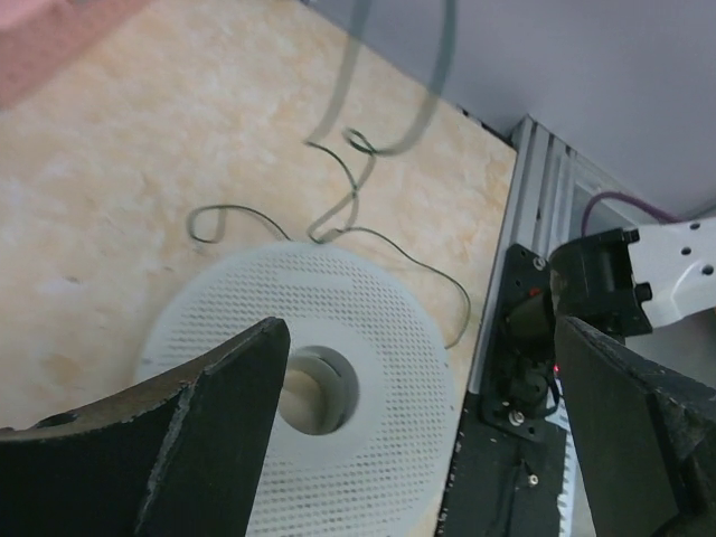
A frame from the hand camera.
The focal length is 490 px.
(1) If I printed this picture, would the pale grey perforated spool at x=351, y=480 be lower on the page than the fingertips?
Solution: yes
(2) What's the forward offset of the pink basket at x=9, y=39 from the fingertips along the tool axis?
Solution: 8 in
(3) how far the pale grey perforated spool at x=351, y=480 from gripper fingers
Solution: 7 in
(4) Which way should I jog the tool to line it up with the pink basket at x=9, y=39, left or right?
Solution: left
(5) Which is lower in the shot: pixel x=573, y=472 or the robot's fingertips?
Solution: pixel x=573, y=472
